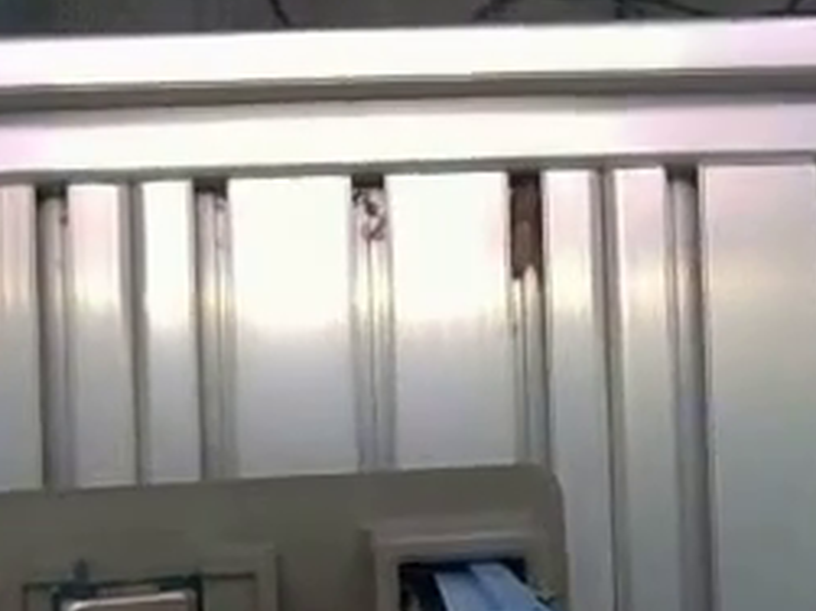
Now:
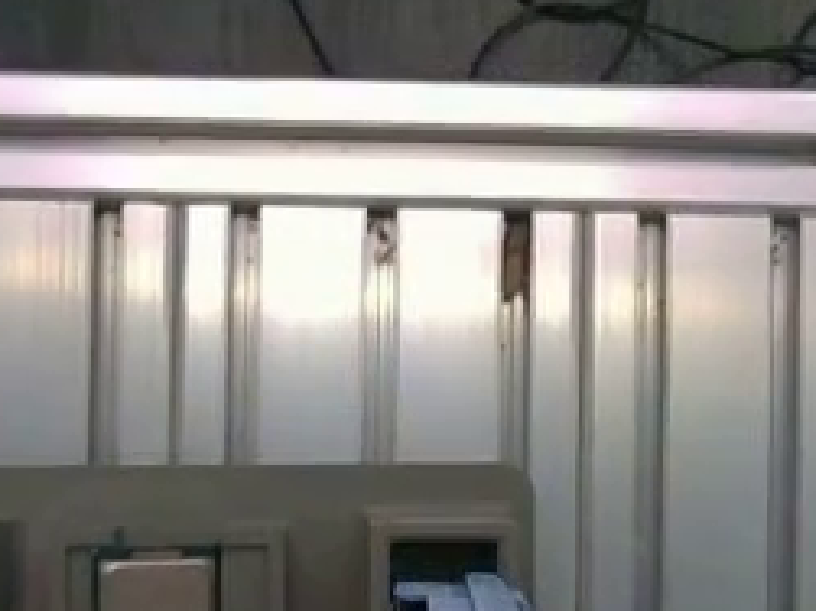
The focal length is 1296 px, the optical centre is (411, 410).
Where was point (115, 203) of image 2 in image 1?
[59, 185]
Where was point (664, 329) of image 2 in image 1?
[701, 301]
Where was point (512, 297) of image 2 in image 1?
[523, 272]
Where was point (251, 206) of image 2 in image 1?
[217, 181]
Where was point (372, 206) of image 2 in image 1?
[356, 174]
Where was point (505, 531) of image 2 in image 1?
[530, 544]
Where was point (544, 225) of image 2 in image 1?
[557, 187]
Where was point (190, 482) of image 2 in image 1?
[161, 503]
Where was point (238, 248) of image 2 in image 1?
[205, 232]
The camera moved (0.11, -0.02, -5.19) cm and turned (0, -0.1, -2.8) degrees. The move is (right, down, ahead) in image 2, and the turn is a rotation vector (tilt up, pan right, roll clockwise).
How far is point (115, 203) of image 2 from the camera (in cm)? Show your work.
In image 1: (59, 185)
Lens distortion: small
Corrected for the turn = (59, 185) rotated by (0, 0.1, 2.8) degrees = (73, 168)
Shift in x = 73 - 115 = -42 px
Pixels from centre = 73 - 411 = -338 px
Depth = (focal length * move right - pixels from centre * move ahead) / shift = (1296 * 0.11 - (-338) * (-5.19)) / (-42) = (142.56 - 1754.22) / (-42) = -1611.66 / (-42) = 38.4 cm
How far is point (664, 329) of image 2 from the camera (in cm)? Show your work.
In image 1: (701, 301)
Lens distortion: small
Corrected for the turn = (701, 301) rotated by (0, 0.1, 2.8) degrees = (708, 315)
Shift in x = 708 - 664 = 44 px
Pixels from centre = 708 - 411 = 297 px
Depth = (focal length * move right - pixels from centre * move ahead) / shift = (1296 * 0.11 - 297 * (-5.19)) / 44 = (142.56 - (-1541.43)) / 44 = 1683.99 / 44 = 38.3 cm
